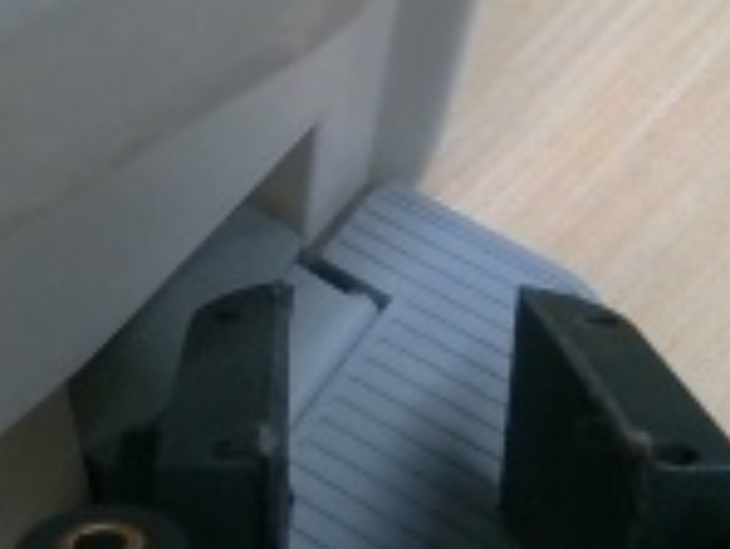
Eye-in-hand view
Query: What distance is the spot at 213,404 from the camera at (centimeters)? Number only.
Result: 7.8
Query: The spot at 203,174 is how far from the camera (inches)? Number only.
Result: 3.3
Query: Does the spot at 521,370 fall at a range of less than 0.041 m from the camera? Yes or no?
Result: No.
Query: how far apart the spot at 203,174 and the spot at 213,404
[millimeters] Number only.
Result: 19
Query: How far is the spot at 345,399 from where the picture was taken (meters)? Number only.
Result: 0.105
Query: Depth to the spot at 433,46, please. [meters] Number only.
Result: 0.112
